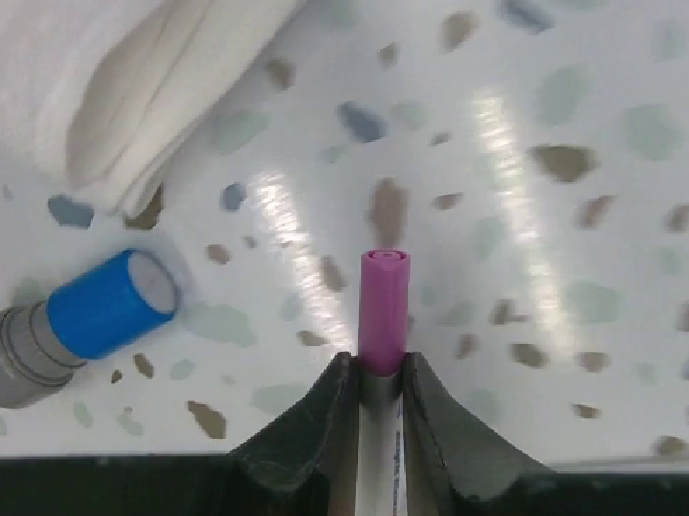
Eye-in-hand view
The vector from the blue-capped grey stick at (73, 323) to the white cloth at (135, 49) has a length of 8.5 cm.
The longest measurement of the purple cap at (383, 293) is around 3.2 cm.
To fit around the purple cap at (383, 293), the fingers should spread 1.2 cm.
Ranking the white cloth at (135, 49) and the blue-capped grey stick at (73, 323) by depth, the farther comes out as the blue-capped grey stick.
